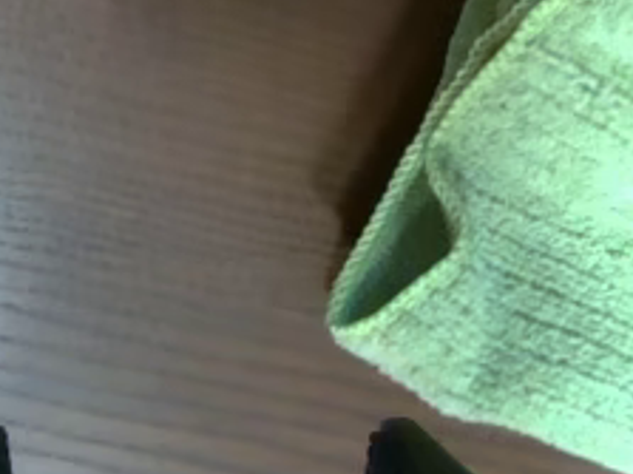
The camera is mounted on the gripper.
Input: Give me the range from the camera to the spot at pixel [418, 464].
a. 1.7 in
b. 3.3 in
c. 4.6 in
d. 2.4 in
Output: b.
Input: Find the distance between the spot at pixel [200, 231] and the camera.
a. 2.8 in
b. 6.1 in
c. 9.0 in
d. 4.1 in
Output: c.
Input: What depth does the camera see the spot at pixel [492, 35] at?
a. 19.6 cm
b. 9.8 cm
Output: a.
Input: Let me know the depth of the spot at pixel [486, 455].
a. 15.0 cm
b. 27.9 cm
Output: b.
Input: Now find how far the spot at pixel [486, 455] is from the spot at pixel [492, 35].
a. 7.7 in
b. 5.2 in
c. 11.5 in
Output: b.
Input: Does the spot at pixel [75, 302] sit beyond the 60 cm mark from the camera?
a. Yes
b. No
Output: b.
